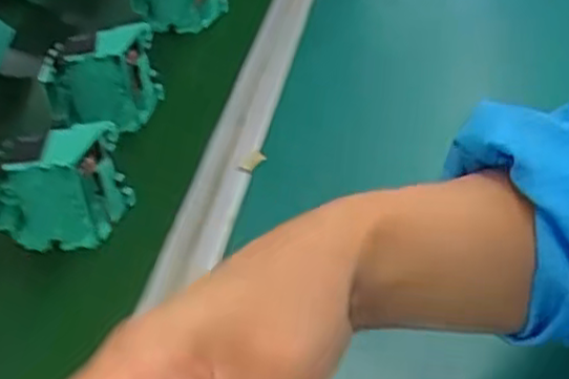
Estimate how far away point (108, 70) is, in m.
0.544
